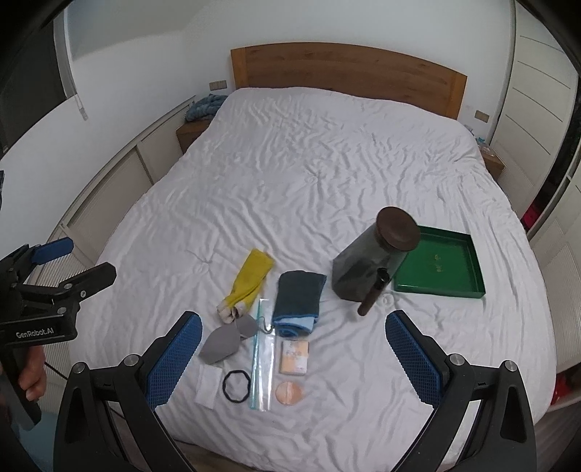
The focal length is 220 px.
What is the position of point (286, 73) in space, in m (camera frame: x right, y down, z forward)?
(-0.047, -1.396, 1.444)

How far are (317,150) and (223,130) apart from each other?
0.631 metres

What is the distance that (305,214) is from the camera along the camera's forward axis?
2.436ft

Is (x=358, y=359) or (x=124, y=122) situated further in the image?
(x=124, y=122)

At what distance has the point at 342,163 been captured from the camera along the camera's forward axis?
35.88 inches

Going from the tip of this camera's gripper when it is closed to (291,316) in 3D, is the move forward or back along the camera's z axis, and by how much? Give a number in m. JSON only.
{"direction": "forward", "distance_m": 0.355}

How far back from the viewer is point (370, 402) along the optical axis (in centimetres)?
40.4

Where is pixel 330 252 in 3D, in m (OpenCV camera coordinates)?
(0.110, 0.013, 0.644)

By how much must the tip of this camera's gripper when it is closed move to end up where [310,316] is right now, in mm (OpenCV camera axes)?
(39, 114, 355)

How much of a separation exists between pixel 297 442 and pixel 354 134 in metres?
1.285

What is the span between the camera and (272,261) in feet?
2.033

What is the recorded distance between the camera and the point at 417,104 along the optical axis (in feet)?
4.457

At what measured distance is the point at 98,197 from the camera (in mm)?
1160

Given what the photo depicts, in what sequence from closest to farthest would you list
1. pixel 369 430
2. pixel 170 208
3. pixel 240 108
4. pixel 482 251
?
pixel 369 430, pixel 482 251, pixel 170 208, pixel 240 108

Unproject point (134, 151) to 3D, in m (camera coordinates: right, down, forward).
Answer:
(-1.266, -0.767, 1.398)

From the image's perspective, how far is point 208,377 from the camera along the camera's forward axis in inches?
17.78

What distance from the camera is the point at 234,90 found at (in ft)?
5.547

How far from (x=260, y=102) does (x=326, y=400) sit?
5.252 ft

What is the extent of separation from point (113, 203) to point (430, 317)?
1988 mm

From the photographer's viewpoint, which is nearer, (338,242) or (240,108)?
(338,242)

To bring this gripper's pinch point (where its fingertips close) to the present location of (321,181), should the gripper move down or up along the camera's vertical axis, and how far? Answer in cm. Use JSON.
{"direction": "up", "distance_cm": 28.5}

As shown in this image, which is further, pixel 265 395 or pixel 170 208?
pixel 170 208

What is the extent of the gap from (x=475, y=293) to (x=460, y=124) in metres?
1.274

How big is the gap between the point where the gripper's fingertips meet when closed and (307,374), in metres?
0.414

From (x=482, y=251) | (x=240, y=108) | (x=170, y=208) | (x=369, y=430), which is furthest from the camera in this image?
(x=240, y=108)

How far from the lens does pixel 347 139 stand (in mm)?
1039

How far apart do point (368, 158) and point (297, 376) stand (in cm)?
89.7
